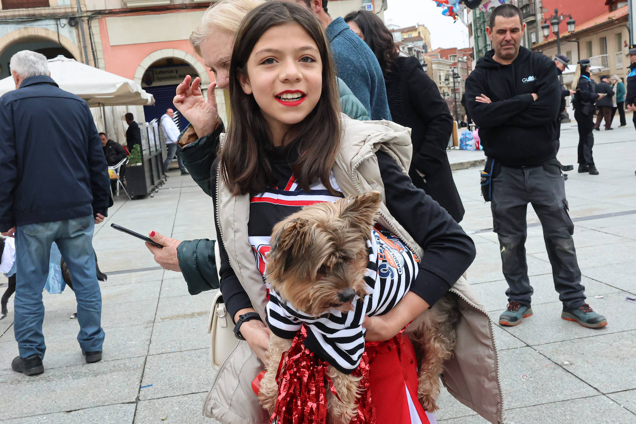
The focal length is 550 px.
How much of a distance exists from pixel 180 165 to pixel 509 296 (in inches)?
657

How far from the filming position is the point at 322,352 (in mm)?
1540

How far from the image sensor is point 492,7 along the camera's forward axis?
9.12 m

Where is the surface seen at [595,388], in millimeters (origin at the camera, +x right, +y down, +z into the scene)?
(1756, 1117, 3455)

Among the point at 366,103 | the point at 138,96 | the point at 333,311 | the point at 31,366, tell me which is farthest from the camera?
the point at 138,96

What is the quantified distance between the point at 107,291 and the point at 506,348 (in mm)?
4622

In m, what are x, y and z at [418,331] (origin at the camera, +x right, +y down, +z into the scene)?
(0.35, 0.42, 1.92)

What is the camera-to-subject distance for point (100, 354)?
4648mm

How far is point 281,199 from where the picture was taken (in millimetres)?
1767

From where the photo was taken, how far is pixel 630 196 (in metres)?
9.09

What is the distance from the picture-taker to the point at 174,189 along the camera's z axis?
53.6 ft

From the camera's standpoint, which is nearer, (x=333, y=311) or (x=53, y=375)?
(x=333, y=311)

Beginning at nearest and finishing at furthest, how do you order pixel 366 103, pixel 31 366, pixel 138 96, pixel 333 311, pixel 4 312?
pixel 333 311 → pixel 366 103 → pixel 31 366 → pixel 4 312 → pixel 138 96

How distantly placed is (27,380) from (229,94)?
357 cm

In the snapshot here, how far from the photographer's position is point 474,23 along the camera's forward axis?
52.8m

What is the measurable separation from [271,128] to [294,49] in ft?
1.05

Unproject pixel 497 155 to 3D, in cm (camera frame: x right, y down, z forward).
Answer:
(156, -49, 475)

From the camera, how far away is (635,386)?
3.39m

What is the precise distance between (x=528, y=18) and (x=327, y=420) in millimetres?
63757

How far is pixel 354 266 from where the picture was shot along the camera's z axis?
1.44 meters

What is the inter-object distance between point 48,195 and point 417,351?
3793mm

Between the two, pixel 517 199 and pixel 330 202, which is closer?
pixel 330 202

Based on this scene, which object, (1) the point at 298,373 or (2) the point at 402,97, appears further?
(2) the point at 402,97
